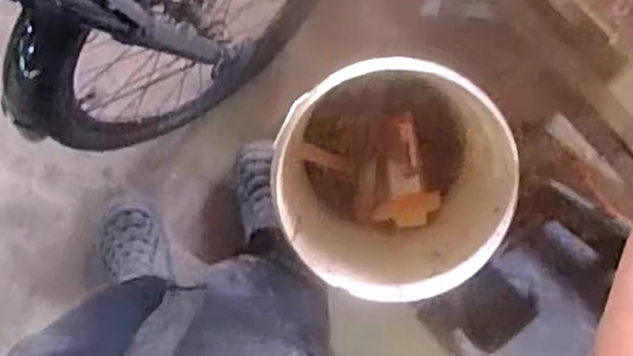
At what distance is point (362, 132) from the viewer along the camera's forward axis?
119.0cm

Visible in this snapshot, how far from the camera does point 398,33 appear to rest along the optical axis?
128.1 centimetres

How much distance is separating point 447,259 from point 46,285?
70.5cm

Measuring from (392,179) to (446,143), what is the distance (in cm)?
10.2

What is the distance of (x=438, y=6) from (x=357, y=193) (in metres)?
0.336

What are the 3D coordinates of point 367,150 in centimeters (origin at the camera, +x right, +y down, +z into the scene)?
(8.1, -4.3, 118.8)

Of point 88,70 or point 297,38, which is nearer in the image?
point 88,70

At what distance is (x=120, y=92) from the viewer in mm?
1033

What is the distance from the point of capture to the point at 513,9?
1169mm

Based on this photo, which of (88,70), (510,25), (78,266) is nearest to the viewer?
(88,70)

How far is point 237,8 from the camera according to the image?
3.352 ft

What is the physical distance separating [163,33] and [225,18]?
0.180 metres

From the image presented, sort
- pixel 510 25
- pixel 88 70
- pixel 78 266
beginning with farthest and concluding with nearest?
pixel 78 266
pixel 510 25
pixel 88 70

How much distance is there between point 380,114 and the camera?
3.891 feet

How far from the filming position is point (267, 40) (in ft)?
3.986

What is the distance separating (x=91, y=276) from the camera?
1275 millimetres

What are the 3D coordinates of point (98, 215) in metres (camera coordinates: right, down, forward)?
(-0.366, 0.063, 1.280)

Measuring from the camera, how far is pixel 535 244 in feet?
3.988

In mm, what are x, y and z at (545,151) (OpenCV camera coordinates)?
(377, -43, 1225)

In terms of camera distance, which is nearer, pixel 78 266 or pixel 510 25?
pixel 510 25

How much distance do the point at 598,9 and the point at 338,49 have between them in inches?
21.13

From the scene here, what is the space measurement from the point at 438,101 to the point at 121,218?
1.771ft
